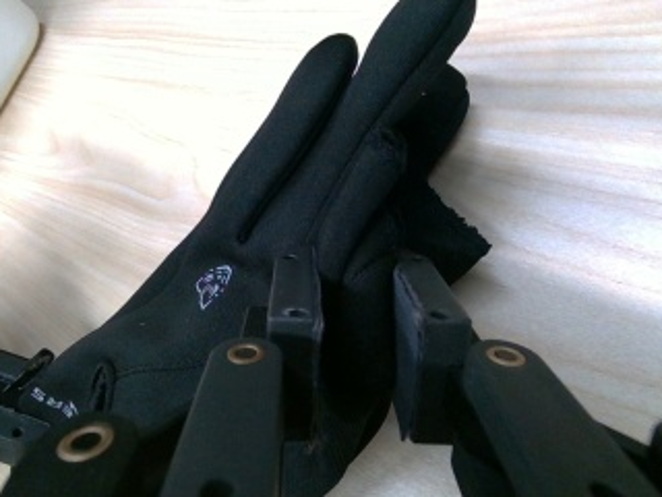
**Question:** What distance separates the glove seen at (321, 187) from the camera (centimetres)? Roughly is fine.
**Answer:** 10 cm.

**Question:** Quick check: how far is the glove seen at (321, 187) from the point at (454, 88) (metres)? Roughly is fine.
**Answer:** 0.06 m.

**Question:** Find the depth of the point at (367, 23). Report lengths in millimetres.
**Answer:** 181 mm.

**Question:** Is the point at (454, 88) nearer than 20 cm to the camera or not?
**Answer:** Yes.

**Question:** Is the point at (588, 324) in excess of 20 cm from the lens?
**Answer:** No.

